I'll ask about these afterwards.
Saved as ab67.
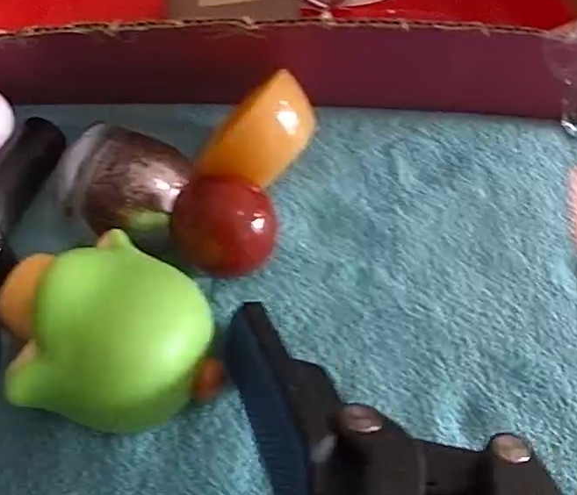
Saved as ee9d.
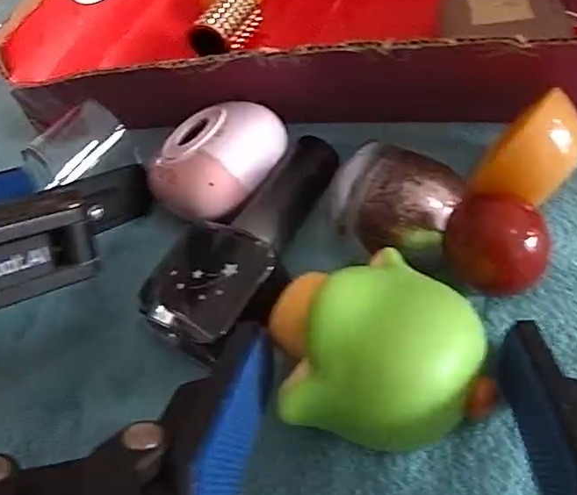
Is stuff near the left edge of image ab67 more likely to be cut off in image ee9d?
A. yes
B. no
B. no
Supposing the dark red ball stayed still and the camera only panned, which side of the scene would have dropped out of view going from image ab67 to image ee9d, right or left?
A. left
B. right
B. right
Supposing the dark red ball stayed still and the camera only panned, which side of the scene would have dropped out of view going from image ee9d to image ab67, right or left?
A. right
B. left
B. left
